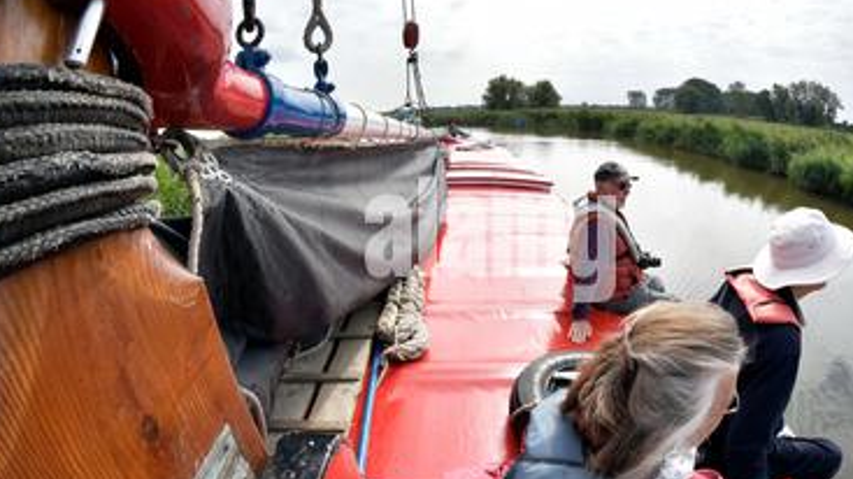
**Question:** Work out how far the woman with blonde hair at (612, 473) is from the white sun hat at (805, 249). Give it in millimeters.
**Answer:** 1052 millimeters

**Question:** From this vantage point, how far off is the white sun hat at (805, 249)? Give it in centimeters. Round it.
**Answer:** 201 centimeters

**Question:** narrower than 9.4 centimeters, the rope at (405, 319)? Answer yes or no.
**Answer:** no

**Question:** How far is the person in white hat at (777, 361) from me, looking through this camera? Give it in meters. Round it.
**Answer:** 1.86 meters

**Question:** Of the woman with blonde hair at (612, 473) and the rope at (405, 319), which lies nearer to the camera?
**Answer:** the woman with blonde hair

